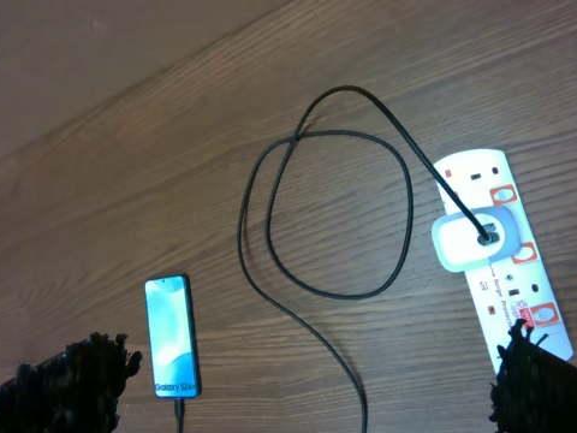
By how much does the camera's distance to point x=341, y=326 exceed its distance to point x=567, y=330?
10.0 cm
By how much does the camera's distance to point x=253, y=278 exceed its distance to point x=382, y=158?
6.8 cm
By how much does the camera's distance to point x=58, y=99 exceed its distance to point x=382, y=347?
21.0 cm
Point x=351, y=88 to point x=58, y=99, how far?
46.1 cm
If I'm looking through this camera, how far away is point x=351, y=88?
44.4 cm
